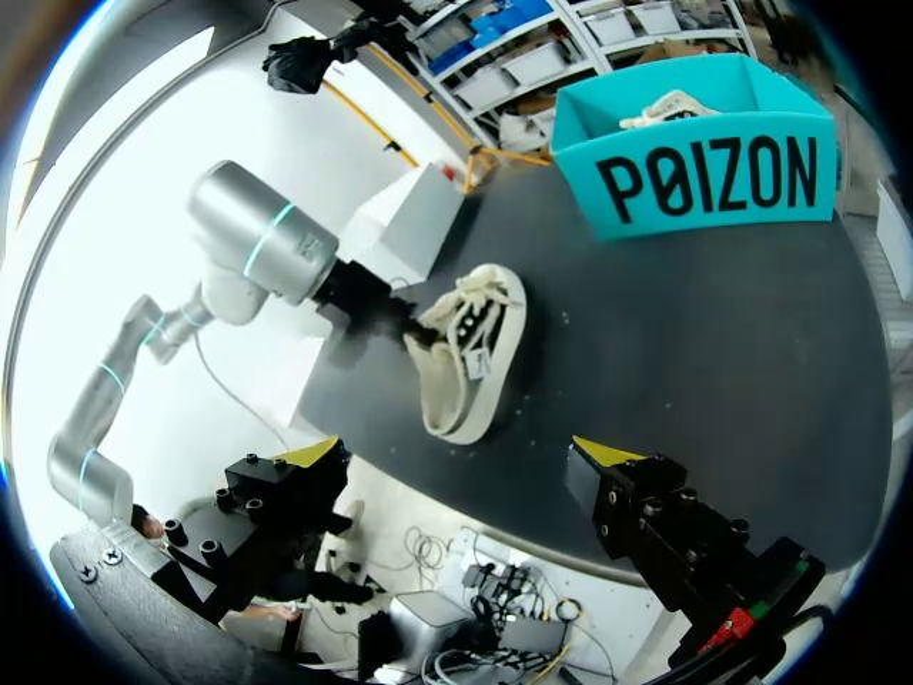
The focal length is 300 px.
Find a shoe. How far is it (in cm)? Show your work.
Position in the image: (477, 320)
Edge pixels: (429, 433), (487, 264)
Span in pixels = √((487 − 429)² + (433 − 264)²) = 179 px
Physical span ≈ 23.4 cm
Distance = focal length × physical span / span in pixels = 300 × 23.4 / 179 = 39.2 cm
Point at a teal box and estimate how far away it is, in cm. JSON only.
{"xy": [671, 160], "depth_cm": 22.4}
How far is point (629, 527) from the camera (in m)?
0.061
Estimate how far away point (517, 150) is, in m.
2.238
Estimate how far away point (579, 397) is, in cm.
30.3
